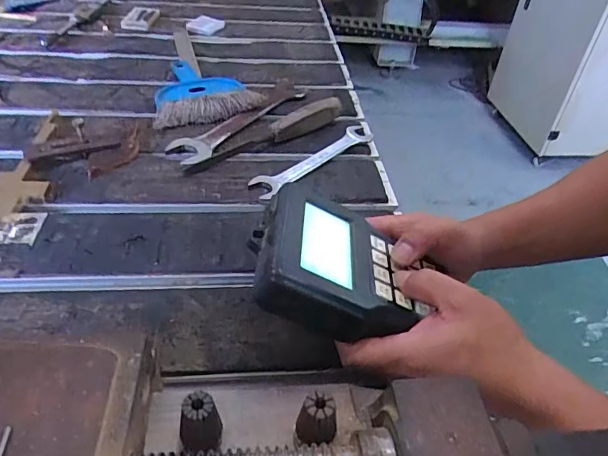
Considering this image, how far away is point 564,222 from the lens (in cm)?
39.6

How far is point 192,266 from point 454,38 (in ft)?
7.434

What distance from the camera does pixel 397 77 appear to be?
246.1cm

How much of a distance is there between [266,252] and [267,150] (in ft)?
0.953

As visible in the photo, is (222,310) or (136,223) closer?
(222,310)

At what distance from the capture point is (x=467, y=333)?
0.282 m

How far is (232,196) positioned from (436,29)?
2162 mm

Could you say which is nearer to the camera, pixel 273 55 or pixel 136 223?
pixel 136 223

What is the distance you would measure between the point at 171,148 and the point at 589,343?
4.192 ft

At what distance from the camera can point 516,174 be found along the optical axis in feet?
6.445

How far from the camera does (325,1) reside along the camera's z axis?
84.97 inches

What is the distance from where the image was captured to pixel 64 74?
2.245 ft

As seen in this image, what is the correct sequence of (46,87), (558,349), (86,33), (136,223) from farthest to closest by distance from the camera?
(558,349)
(86,33)
(46,87)
(136,223)

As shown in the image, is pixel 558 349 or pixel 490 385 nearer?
pixel 490 385

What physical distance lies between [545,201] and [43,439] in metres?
0.387

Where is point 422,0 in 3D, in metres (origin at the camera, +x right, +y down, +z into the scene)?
(0.594, -1.138, 2.353)

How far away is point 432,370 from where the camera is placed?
28.1 centimetres

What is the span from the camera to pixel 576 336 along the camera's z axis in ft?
4.364

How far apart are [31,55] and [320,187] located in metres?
0.526

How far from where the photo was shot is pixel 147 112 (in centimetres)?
62.1

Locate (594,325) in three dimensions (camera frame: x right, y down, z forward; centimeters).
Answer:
(83.3, 28.1, 134.8)

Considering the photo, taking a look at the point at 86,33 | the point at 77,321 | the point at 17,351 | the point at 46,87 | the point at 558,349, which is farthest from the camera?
the point at 558,349

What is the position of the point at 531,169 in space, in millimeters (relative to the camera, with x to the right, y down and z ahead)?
(956, -246, 1977)
